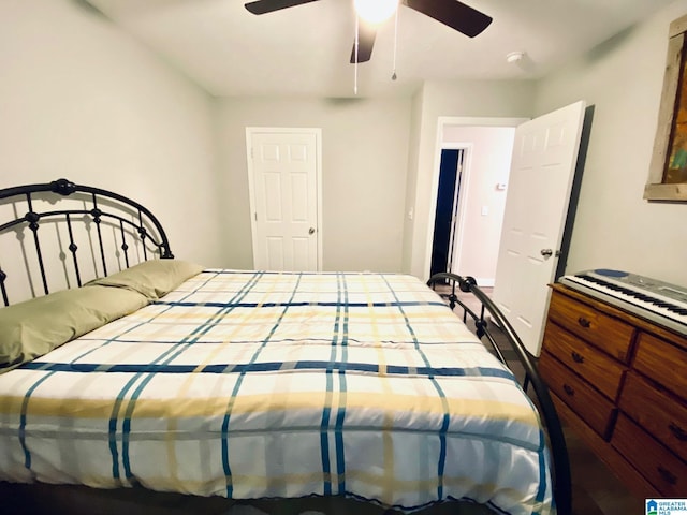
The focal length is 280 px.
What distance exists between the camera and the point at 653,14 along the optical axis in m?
1.62

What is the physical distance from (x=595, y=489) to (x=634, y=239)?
1.43 metres

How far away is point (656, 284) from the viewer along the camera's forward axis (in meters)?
1.47

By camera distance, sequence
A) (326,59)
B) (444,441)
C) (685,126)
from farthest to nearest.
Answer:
(326,59) > (685,126) > (444,441)

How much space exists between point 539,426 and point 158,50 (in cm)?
325

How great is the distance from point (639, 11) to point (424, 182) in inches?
66.5

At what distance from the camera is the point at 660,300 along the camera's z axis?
130 cm

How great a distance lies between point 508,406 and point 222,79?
334 centimetres

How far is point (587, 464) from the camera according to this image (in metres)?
1.42

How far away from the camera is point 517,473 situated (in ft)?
2.56

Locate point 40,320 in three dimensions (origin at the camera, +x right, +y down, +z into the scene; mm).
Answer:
(-1142, 236, 1038)

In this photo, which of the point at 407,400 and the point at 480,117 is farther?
the point at 480,117

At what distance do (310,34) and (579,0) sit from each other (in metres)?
1.58

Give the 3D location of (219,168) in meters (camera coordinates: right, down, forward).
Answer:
(-1.50, -1.07, 3.34)

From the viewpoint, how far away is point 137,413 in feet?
2.68

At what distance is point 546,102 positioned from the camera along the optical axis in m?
2.54

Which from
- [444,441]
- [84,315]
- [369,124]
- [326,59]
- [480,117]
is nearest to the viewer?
[444,441]

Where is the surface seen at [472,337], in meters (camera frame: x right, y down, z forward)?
(0.57, 0.35, 1.22)

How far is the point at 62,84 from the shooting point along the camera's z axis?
149 centimetres

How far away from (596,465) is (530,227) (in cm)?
174

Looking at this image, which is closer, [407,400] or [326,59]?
[407,400]

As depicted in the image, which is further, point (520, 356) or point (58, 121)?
point (58, 121)

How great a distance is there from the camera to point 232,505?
0.89 m
